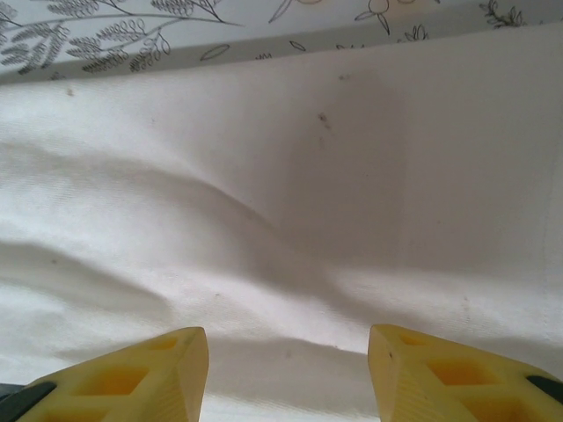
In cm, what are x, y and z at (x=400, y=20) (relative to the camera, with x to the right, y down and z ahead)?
(3.7, -6.0, 10.8)

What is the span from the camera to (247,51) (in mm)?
115

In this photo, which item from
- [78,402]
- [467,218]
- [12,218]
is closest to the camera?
[78,402]

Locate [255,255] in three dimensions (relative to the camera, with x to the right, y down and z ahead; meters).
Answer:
(-0.011, 0.016, 0.127)

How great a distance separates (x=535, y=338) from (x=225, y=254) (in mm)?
115

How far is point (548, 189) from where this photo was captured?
11.1cm

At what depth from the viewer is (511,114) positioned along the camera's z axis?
0.109 meters

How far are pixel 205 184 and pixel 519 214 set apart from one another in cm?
10.8

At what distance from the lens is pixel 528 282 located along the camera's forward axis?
11.7 cm

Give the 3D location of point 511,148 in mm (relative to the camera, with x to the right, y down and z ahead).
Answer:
(74, -20, 110)

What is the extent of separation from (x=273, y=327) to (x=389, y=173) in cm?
7.1

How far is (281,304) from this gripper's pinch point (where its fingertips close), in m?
0.036

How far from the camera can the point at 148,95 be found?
12.1 centimetres

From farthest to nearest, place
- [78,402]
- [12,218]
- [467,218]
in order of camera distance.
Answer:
[12,218]
[467,218]
[78,402]

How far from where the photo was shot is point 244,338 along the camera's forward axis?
13.3cm

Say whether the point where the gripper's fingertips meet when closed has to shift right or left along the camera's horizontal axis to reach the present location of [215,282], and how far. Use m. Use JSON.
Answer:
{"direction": "left", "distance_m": 0.027}

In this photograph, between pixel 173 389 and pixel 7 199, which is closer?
pixel 173 389

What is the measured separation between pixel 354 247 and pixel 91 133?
105 mm

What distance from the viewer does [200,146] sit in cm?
12.2

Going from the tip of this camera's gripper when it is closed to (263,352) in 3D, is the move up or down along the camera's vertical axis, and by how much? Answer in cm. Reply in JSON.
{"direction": "down", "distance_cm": 1.9}

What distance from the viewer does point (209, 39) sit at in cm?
11.5

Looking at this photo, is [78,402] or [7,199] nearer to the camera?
[78,402]

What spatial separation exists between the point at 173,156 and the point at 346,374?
10.4 cm

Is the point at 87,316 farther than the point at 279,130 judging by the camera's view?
Yes

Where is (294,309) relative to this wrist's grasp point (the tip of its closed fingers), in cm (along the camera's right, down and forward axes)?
(0.3, 0.1, 3.5)

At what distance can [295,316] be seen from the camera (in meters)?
0.129

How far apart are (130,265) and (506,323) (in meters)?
0.141
